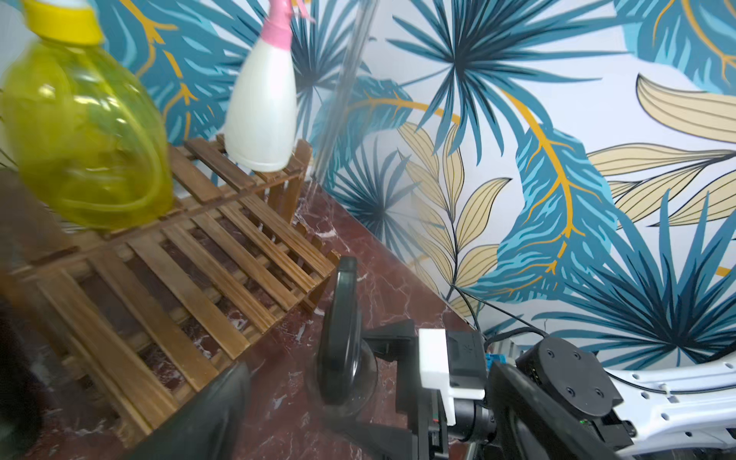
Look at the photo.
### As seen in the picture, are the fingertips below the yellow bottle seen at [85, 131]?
Yes.

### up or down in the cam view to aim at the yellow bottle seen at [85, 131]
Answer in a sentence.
For the jaws to point directly at the yellow bottle seen at [85, 131], the camera frame direction is up.

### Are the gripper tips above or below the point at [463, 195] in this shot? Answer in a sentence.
The gripper tips appear below the point at [463, 195] in the shot.

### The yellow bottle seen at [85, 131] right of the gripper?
no

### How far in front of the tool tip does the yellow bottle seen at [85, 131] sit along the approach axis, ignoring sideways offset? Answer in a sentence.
For the fingertips to be even with the yellow bottle seen at [85, 131], the arm must advance 10.8 cm.

